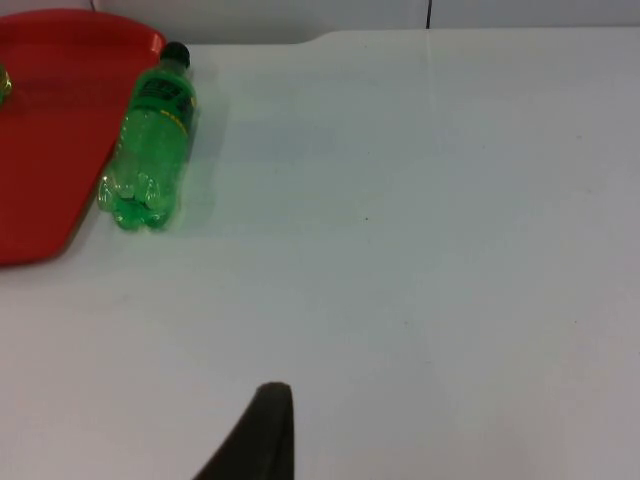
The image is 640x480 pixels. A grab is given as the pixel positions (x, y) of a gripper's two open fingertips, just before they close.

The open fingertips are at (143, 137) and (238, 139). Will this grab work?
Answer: No

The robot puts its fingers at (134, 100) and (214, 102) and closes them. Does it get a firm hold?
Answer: No

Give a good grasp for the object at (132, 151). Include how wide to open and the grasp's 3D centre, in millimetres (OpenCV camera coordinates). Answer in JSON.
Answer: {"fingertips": [[112, 141], [197, 147]], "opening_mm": 80, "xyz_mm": [-151, -105, 564]}

